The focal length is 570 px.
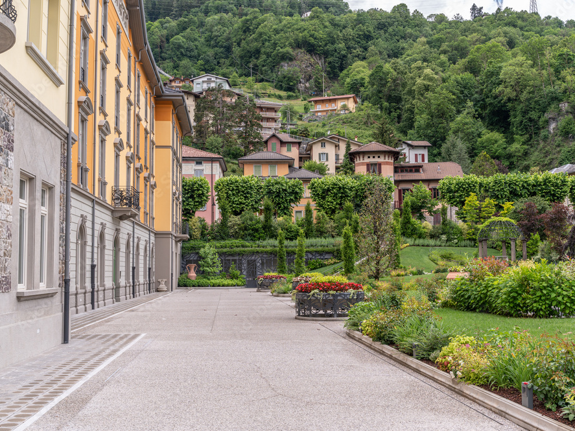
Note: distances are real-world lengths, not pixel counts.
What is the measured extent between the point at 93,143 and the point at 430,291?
45.7 feet

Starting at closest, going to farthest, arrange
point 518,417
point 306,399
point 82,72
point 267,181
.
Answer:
point 518,417 → point 306,399 → point 82,72 → point 267,181

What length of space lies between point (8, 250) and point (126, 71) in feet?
75.5

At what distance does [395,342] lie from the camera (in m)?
10.3

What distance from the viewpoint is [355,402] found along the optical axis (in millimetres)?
6564

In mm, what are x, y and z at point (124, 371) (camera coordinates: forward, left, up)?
(8659, 2446, -2341)

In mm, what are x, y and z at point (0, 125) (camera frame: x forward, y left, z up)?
(8676, 4293, 1350)

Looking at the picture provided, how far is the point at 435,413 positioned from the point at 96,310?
58.9ft

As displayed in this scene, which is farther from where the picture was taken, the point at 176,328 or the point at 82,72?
the point at 82,72

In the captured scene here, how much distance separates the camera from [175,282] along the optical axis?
44801 millimetres

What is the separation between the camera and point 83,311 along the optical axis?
20.9 metres

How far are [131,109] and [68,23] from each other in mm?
19110

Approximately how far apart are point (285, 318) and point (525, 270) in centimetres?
741

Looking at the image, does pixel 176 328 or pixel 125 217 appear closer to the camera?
pixel 176 328

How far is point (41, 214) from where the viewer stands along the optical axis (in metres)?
11.0

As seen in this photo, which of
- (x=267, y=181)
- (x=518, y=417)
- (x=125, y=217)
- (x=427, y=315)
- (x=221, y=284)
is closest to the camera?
(x=518, y=417)

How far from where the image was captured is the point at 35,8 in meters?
10.8

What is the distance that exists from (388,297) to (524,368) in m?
7.58

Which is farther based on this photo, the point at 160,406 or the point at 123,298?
the point at 123,298

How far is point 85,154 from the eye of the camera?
21.6m

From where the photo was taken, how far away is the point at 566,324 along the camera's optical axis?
1117 cm

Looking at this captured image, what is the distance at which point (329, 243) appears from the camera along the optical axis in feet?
172

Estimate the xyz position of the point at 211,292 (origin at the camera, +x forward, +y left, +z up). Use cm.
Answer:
(3795, 506, -511)
